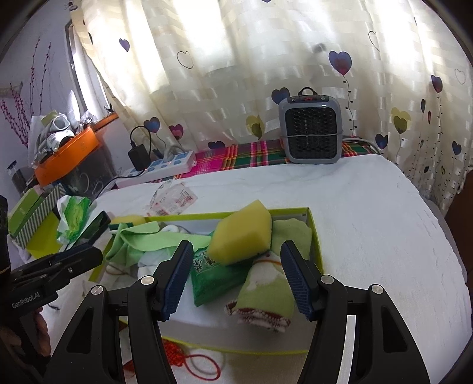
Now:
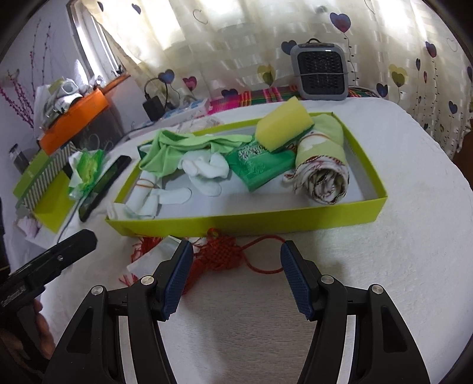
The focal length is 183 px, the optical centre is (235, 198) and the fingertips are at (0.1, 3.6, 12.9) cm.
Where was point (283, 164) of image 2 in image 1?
[234, 281]
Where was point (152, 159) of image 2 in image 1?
[116, 253]
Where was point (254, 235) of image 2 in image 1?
[195, 349]
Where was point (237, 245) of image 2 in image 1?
[180, 353]
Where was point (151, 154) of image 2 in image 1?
[115, 248]
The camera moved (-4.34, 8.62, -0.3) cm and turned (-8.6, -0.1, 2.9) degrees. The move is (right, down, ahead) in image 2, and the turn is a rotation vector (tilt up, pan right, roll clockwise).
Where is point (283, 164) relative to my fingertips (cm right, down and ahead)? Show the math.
Match in image 1: (234, 281)
Lens distortion: too large to triangulate
Estimated depth: about 17.1 cm
Right of the camera: about 4.7 cm
Down from the camera: about -3.3 cm
From the fingertips = (right, down, depth) - fingertips = (4.7, -3.3, 17.1) - (0.1, 3.6, 12.9) = (4.6, -6.9, 4.2) cm
If I closed now, would that point be between the fingertips? no
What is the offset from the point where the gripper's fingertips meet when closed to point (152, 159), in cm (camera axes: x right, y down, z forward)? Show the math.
Match in image 1: (116, 253)
Lens distortion: too large to triangulate
Estimated depth: about 17.7 cm
Right of the camera: about -8.8 cm
Down from the camera: about -4.2 cm
From the fingertips = (right, down, depth) - fingertips = (-8.8, -4.2, 17.7) - (0.1, 3.6, 12.9) = (-8.9, -7.8, 4.8) cm
If I closed now, would that point be between the fingertips? no
